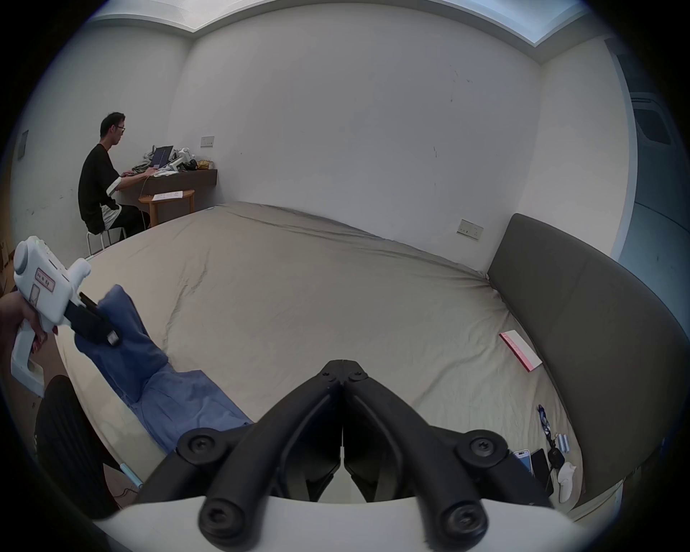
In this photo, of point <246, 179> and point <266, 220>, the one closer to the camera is point <266, 220>.
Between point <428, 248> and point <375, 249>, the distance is 0.45 m.
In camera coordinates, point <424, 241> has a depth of 1.30 m.
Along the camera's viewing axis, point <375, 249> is 1.11 m out.
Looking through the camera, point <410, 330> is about 0.59 m away.
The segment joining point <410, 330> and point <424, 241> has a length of 0.87 m.
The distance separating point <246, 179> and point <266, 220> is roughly 0.57 m.
